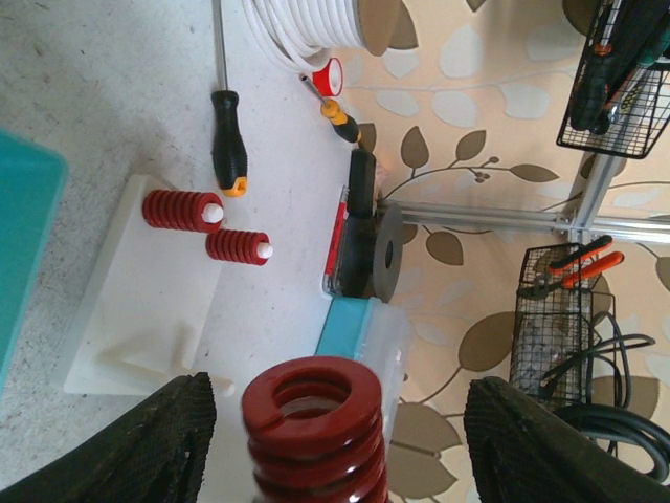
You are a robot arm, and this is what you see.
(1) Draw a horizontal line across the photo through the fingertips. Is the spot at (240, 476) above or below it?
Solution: below
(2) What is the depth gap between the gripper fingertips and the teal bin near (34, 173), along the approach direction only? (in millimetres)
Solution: 117 millimetres
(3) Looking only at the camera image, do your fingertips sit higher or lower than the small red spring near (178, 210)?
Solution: lower
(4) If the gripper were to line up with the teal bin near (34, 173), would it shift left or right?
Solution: left
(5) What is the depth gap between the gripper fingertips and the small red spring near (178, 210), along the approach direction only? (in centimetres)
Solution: 20.5 centimetres
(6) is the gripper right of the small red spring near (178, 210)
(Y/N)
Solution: Y
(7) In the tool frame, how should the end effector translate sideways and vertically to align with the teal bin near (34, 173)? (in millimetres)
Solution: left 148 millimetres, up 24 millimetres
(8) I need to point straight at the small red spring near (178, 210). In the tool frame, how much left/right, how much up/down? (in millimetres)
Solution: left 120 millimetres, down 25 millimetres
